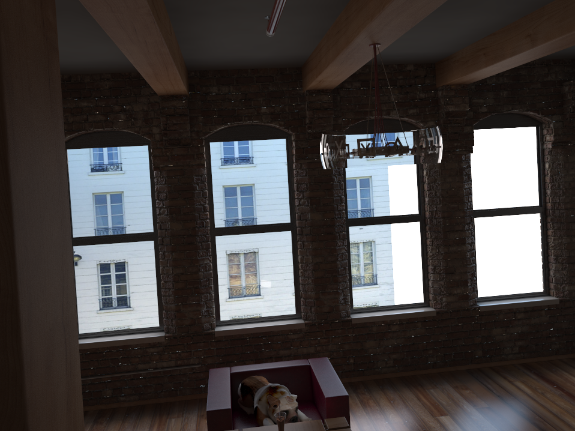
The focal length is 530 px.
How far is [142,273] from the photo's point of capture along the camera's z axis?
568cm

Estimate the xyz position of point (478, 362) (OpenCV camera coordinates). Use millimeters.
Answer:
(2138, 1637, 6024)

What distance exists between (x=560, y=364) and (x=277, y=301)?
3.21 meters

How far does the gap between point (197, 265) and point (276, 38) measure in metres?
2.52

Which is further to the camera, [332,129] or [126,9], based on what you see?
[332,129]

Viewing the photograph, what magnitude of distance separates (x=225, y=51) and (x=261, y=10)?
1185mm

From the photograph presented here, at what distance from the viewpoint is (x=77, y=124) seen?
5276 millimetres

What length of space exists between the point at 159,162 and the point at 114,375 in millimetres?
2208

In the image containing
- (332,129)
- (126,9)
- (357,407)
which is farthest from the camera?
(332,129)

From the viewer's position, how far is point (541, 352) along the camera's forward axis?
6108mm

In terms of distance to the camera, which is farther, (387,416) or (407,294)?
(407,294)

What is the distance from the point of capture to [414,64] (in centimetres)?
564

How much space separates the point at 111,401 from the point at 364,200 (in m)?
3.38

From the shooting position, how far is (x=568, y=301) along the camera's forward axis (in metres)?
6.10

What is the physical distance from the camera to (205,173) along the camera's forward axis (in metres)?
5.58

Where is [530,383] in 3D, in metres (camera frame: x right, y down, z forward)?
(2.50, 1.72, 5.53)

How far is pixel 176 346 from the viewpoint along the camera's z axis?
5608mm

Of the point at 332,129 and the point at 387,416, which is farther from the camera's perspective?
the point at 332,129

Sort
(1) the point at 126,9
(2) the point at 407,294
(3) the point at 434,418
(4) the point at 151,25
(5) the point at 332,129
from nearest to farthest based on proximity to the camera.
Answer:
1. (1) the point at 126,9
2. (4) the point at 151,25
3. (3) the point at 434,418
4. (5) the point at 332,129
5. (2) the point at 407,294

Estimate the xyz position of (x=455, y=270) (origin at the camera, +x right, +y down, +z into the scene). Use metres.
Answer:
(1.87, 0.61, 5.91)

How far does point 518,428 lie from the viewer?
15.2 ft

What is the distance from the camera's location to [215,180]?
5.72 meters

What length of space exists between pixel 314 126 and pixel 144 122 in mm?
1735
